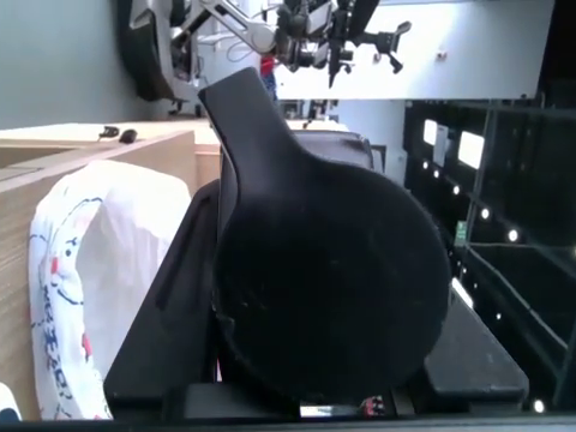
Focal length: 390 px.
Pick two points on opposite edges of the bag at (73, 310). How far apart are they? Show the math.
Physical size: about 23.3 cm
Endpoints: (39, 406), (127, 164)
Size in pixels = sqrt((127 - 39)^2 + (406 - 164)^2) = 258 px
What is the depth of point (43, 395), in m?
0.341
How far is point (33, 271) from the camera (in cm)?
33.1
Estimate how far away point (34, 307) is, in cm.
33.4
